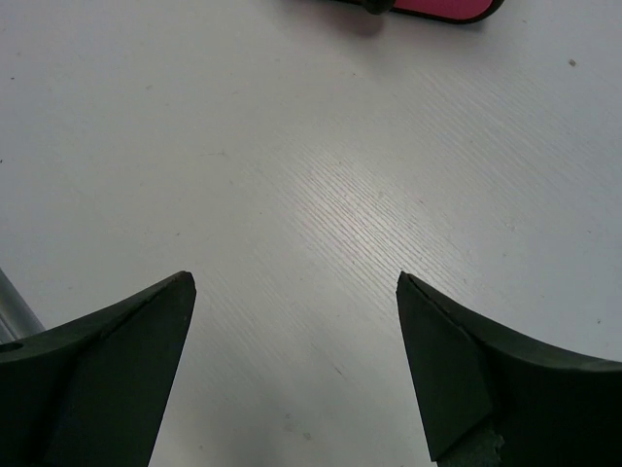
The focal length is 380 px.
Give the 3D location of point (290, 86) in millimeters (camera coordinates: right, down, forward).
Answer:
(-19, -137, 340)

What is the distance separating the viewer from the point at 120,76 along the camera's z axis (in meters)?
0.36

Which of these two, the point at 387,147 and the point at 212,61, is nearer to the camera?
the point at 387,147

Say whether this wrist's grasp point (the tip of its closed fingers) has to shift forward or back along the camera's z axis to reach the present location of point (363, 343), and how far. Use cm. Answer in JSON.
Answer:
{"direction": "forward", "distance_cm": 14.4}

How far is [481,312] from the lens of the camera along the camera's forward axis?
0.957 ft

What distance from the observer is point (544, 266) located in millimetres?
294

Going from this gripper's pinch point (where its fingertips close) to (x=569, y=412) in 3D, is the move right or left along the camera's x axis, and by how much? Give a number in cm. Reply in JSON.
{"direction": "right", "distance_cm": 4.3}

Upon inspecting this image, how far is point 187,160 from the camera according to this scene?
0.33 m

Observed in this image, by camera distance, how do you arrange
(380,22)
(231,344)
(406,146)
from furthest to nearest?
(380,22), (406,146), (231,344)

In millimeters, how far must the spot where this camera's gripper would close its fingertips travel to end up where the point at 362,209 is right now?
176

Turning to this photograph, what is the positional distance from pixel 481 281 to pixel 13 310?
38.9 cm

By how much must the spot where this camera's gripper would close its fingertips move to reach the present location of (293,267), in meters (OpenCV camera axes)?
(-0.008, 0.006, 0.160)

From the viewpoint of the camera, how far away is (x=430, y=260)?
11.89 inches

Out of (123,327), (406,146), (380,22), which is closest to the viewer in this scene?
(123,327)

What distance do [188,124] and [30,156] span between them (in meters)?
0.15

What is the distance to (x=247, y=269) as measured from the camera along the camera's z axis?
12.27 inches

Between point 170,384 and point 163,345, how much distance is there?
1.7 centimetres

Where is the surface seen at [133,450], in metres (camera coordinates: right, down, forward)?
(-0.047, 0.056, 0.100)

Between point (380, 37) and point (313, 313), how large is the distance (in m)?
0.25

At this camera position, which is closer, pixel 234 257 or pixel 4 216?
pixel 234 257

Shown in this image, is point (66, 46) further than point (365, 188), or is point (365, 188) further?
point (66, 46)

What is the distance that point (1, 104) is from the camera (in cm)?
35.9

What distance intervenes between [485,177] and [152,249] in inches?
11.19

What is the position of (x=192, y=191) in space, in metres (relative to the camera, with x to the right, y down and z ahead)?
(-0.102, -0.042, 0.328)

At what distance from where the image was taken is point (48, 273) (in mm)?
324

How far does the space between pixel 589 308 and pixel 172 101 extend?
388mm

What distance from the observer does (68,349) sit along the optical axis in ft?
0.24
